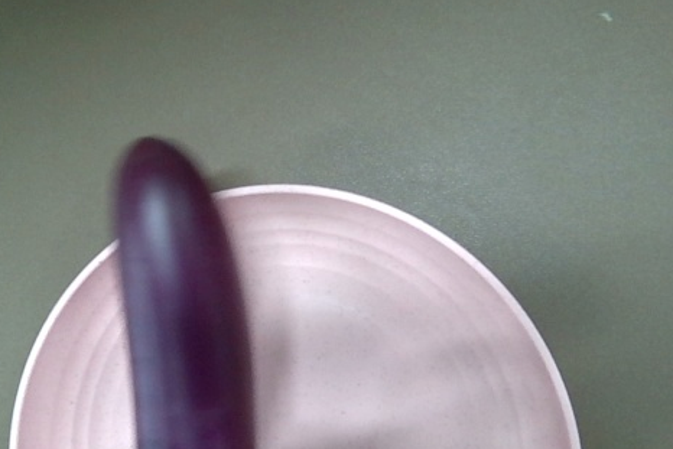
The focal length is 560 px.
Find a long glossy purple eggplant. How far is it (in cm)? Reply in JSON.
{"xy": [182, 296], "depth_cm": 17.0}
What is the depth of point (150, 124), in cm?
22.6
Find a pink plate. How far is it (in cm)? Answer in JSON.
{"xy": [394, 350], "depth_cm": 19.8}
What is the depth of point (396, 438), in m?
0.198
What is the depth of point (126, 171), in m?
0.190
